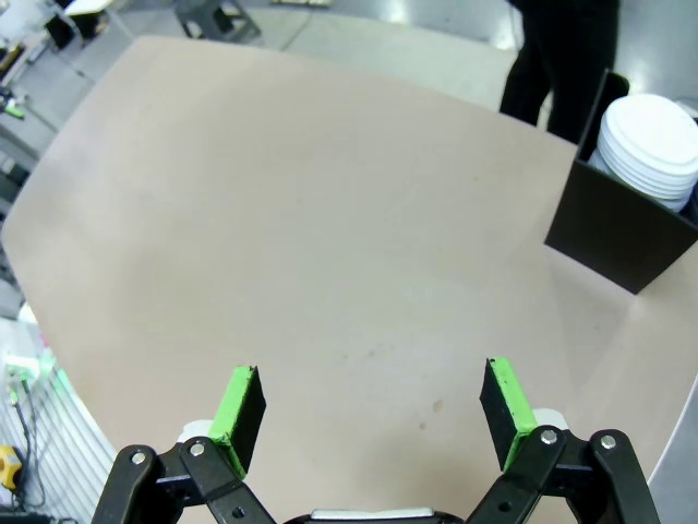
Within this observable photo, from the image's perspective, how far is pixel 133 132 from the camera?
617 mm

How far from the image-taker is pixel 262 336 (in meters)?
0.41

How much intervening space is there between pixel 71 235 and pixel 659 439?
0.86m

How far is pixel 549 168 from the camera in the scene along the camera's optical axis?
38.4cm

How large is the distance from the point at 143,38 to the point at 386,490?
3.434ft

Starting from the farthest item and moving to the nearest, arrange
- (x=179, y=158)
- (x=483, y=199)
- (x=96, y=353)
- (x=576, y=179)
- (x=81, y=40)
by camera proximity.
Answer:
(x=81, y=40), (x=179, y=158), (x=96, y=353), (x=483, y=199), (x=576, y=179)

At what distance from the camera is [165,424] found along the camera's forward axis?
0.41 metres

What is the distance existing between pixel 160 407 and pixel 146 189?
1.072 ft

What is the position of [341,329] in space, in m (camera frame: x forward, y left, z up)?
(0.389, 0.007, -0.057)

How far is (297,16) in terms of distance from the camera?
2.04 metres

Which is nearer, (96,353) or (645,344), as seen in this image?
(645,344)

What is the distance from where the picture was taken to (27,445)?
2.031ft

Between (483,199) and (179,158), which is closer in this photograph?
(483,199)

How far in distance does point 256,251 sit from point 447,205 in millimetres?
218

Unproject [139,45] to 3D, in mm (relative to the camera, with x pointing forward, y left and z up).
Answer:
(763, 512, 550)

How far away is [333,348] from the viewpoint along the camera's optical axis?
384 millimetres

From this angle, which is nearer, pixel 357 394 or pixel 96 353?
pixel 357 394

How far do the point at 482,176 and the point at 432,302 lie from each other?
0.15 meters

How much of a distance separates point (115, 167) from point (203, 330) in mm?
386

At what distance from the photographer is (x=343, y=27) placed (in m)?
1.87

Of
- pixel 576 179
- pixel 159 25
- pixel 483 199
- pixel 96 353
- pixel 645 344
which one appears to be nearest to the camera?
pixel 576 179

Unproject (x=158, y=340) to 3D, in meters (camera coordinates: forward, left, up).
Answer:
(0.447, 0.234, -0.084)

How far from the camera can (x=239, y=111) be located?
0.55 metres
